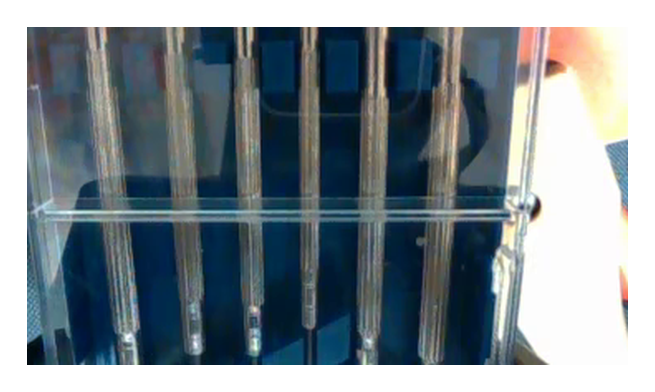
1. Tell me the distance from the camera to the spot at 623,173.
5.8 in.
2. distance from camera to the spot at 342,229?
3.3 in.
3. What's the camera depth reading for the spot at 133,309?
3.4 in.
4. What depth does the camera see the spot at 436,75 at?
3.0 in.
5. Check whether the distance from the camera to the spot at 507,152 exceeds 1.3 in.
Yes.
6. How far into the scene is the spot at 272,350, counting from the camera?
3.6 in.
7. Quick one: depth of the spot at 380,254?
3.4 in.
